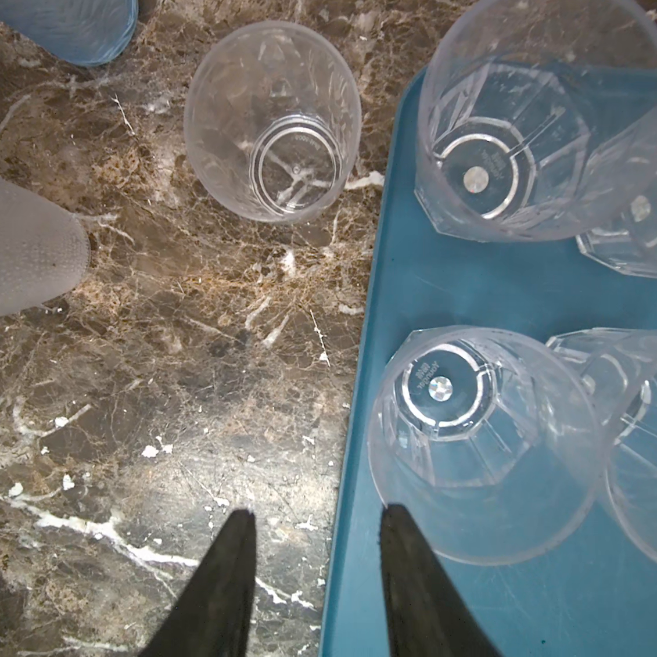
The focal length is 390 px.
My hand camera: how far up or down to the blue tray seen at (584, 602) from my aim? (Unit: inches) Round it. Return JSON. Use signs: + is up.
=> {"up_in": -7}
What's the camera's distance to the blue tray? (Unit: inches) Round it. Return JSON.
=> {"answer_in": 9}
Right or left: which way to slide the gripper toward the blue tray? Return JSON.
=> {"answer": "right"}
